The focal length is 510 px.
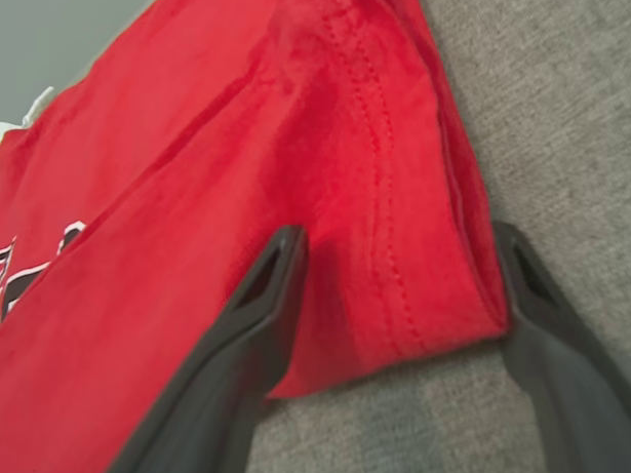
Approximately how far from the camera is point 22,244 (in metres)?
0.245

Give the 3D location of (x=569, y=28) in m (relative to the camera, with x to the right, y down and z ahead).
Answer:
(0.051, -0.042, 0.093)

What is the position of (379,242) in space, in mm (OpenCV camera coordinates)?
(13, 1, 99)

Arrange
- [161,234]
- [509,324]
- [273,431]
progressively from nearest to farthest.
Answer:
[509,324]
[273,431]
[161,234]

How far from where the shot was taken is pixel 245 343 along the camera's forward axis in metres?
0.078

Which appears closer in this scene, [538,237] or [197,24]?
[538,237]

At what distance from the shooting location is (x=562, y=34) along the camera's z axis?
3.70 inches

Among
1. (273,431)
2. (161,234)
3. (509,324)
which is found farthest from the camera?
(161,234)

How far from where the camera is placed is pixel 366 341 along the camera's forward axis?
98mm

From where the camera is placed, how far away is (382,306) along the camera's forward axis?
95 millimetres

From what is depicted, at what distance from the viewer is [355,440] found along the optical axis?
0.325ft

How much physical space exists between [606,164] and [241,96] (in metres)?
0.101

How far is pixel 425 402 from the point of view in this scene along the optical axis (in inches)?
3.63

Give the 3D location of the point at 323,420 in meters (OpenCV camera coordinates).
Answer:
(0.002, 0.037, 0.105)

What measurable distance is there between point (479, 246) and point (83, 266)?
136 mm

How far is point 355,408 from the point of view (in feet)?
0.331

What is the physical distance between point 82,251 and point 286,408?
10.0 centimetres

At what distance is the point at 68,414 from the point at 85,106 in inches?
6.45

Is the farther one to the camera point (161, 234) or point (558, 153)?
point (161, 234)

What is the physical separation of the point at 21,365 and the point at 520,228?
0.578 feet

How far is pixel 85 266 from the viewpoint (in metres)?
0.175

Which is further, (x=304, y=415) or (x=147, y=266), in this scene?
(x=147, y=266)

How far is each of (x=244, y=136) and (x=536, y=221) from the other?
0.084 meters
